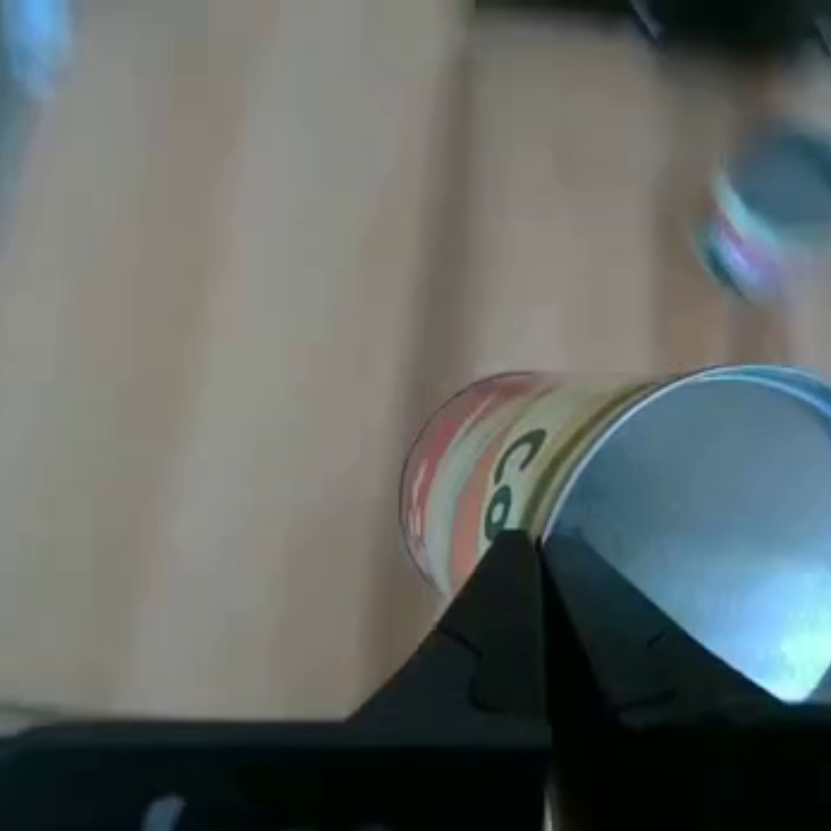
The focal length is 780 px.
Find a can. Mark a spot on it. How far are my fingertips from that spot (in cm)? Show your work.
Where the fingertips would meet: at (518, 569), depth ≈ 10.9 cm
Can: at (789, 180), depth ≈ 36.2 cm
Forward = object depth - fingertip depth = 36.2 - 10.9 = 25.3 cm
Right of the fingertips ≈ 15.2 cm
Down from the fingertips ≈ -13.9 cm
Distance = √(forward² + right² + down²) = √(25.3² + 15.2² + (-13.9)²) = 32.6 cm
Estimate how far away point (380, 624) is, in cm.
30.0
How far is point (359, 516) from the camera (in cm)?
31.3
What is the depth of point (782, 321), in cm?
40.3
